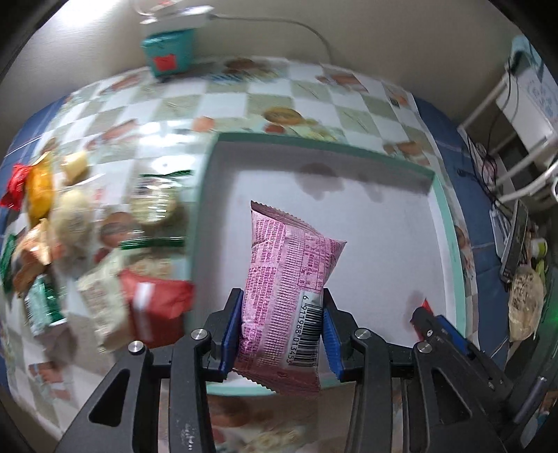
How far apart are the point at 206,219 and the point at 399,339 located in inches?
8.85

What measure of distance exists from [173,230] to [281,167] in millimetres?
126

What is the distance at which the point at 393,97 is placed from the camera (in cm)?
31.5

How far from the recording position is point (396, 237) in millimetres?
215

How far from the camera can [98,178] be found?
0.18 m

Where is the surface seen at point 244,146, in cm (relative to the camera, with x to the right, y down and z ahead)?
(-3.4, -9.6, 20.6)

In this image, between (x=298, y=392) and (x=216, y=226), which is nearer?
(x=298, y=392)

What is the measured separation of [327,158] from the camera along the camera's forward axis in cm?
22.3

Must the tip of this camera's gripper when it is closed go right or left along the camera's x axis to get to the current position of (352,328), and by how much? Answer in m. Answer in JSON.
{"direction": "right", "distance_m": 0.032}

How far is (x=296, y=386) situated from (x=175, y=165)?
0.23m

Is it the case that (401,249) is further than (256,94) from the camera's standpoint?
No

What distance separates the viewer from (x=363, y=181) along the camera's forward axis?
23.1 centimetres

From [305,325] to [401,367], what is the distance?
0.158 feet

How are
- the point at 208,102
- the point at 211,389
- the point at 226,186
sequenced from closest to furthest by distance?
the point at 211,389 → the point at 226,186 → the point at 208,102

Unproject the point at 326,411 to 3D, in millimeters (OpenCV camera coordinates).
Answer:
(45, 161, 150)

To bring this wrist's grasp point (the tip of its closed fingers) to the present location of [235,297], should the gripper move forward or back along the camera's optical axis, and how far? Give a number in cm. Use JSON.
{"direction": "back", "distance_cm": 2.7}

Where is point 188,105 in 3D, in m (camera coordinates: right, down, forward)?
(-0.123, -0.183, 0.233)

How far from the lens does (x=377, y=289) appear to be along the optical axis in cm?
19.2

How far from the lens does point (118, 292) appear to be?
0.14 m

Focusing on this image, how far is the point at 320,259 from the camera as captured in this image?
105 mm

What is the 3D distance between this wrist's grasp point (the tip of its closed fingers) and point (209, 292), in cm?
6.9

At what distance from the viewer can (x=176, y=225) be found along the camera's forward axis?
7.09 inches

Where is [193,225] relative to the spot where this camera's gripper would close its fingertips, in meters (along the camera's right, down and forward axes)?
(-0.066, -0.046, 0.029)

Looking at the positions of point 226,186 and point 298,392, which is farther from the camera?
point 226,186

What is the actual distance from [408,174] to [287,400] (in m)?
0.29

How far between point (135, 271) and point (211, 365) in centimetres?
14.6

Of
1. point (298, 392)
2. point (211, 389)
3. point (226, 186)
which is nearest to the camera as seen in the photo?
point (298, 392)
